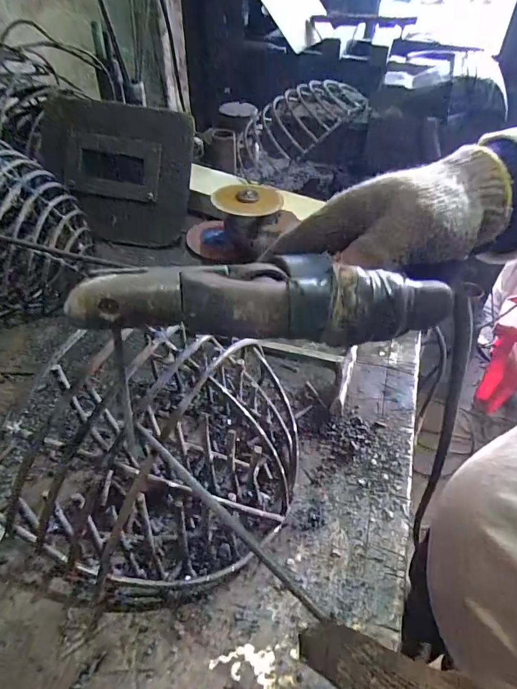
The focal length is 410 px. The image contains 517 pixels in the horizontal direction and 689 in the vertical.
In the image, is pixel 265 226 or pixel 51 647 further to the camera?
pixel 265 226

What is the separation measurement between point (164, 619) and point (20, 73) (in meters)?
0.841

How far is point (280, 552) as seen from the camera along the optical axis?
1.035ft

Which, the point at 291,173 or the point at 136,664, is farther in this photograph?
the point at 291,173

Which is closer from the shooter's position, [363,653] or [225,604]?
[363,653]

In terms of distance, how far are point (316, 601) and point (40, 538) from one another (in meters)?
0.191

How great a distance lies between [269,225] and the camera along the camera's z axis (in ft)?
1.727

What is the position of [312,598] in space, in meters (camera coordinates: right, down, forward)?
(0.038, 0.180, 0.292)

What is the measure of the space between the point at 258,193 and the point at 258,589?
443 millimetres

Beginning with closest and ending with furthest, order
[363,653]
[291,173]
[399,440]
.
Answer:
[363,653]
[399,440]
[291,173]

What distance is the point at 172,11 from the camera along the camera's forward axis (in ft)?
4.427

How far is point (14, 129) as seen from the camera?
595mm

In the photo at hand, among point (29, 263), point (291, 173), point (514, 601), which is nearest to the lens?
point (514, 601)

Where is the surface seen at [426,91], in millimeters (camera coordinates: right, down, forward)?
(227, -341, 557)

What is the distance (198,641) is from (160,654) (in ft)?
0.082

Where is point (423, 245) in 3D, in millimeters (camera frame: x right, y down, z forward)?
(90, -54, 224)

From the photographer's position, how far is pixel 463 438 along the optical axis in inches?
55.35

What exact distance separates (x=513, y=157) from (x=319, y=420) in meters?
0.262

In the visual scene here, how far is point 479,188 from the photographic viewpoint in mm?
244

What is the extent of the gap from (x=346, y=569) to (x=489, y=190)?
10.86 inches

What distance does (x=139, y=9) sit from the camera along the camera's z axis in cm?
116.4

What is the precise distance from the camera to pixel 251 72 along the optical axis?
1228mm

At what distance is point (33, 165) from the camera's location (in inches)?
19.76
